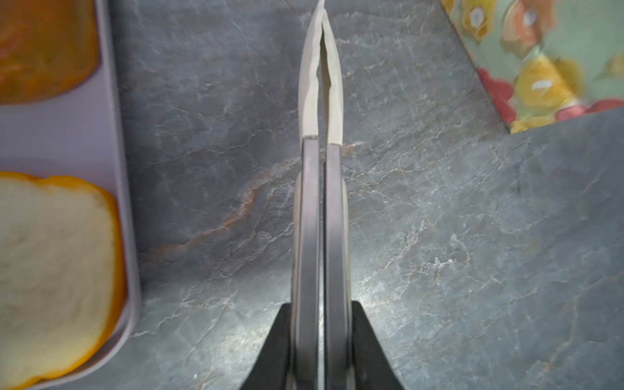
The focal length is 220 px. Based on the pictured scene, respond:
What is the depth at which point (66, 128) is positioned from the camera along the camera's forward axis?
0.441ft

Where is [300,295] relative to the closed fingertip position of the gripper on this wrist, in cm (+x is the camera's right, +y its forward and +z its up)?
(-0.4, -2.6, 2.1)

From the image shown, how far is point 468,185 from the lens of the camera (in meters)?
0.20

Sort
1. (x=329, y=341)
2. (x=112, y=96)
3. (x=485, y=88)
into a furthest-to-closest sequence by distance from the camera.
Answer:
(x=485, y=88)
(x=112, y=96)
(x=329, y=341)

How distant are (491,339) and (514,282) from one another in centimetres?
5.2

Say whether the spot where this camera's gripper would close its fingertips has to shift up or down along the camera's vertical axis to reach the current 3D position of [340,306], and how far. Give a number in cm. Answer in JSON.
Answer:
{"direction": "up", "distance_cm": 1.7}

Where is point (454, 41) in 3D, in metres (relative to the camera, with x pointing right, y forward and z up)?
(0.127, 0.201, 0.129)

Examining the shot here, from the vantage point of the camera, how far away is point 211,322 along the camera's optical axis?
14.9cm

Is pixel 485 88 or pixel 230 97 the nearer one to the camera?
pixel 230 97

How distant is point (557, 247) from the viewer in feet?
0.70

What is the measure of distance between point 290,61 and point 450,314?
9.19 inches

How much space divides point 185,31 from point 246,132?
78mm

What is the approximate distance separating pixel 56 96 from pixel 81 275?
10.3 cm

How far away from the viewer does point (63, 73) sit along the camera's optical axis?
124mm

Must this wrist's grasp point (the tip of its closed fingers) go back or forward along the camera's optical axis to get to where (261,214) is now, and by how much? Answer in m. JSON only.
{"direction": "forward", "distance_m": 0.065}

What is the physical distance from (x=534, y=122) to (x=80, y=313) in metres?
0.34

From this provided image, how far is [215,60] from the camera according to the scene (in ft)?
0.52

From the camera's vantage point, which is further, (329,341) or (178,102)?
(178,102)

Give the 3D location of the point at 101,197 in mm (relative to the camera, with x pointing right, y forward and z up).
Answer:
(-123, 125, -3)

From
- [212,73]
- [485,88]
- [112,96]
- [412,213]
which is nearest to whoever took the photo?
[112,96]

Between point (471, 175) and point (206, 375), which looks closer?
point (206, 375)

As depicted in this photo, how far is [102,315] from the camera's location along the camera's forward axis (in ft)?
0.39

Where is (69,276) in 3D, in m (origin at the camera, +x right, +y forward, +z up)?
(-0.131, 0.116, -0.042)

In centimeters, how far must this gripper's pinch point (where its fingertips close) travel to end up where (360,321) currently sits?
3.0

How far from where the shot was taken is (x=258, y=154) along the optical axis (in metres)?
0.16

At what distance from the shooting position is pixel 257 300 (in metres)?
0.15

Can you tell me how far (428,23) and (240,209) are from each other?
0.725 feet
